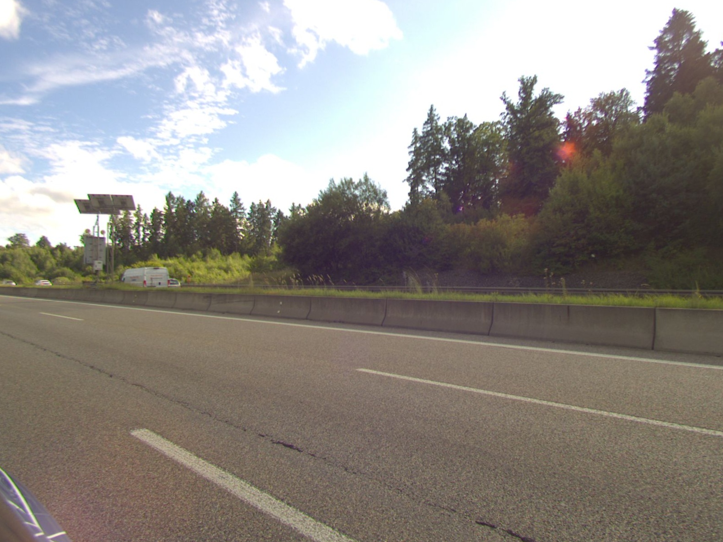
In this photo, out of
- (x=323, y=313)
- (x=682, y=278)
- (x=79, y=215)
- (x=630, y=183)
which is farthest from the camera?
(x=79, y=215)

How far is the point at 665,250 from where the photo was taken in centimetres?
2915

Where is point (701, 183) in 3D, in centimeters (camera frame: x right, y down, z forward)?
(2293, -571, 2972)

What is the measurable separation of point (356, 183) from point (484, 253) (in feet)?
55.0

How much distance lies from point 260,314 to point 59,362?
30.5 ft

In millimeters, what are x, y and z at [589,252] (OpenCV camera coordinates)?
(16173, -1288, 31686)

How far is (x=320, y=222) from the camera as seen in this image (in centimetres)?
4676

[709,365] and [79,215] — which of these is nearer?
[709,365]

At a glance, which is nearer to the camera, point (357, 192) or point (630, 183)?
point (630, 183)

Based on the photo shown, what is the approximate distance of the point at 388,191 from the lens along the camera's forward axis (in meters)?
48.0

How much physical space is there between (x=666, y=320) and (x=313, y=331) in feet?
27.6

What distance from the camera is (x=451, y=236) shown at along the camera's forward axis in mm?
41879

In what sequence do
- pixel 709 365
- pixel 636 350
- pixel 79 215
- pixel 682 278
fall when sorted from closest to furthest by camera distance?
pixel 709 365 → pixel 636 350 → pixel 682 278 → pixel 79 215

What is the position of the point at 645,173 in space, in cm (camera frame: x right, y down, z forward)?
(1994, -663, 3113)

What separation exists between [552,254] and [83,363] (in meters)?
31.3

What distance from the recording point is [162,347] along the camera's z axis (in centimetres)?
1026

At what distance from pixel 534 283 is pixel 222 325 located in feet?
84.3

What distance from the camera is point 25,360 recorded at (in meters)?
8.91

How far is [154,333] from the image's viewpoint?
1306 centimetres

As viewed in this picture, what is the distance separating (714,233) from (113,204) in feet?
132

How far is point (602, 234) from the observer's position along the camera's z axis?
3148 centimetres

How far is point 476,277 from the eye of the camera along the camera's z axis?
38.1 m

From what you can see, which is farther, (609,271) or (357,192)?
(357,192)
